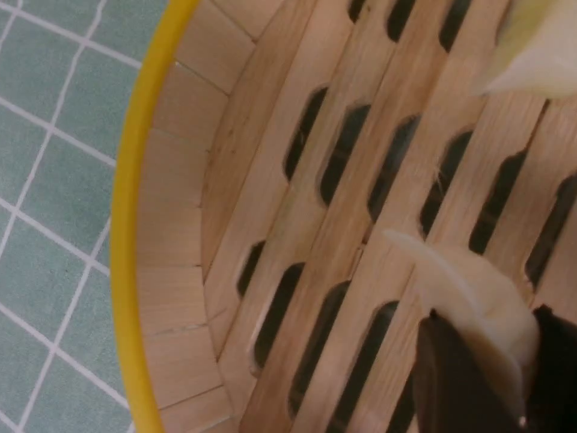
[request] Is the surface at (473, 169) less than 190 millimetres away from where the picture was taken?
[reply] yes
[request] Is the surface at (484, 230) less than 300 millimetres away from where the picture was taken?
[reply] yes
[request] Is the surface at (265, 98) less than 75 millimetres away from where the picture was taken?
[reply] no
[request] Is the surface at (208, 248) less than 70 millimetres away from where the picture was taken?
[reply] no
[request] Is the surface at (24, 26) less than 120 millimetres away from where the picture was taken?
[reply] no
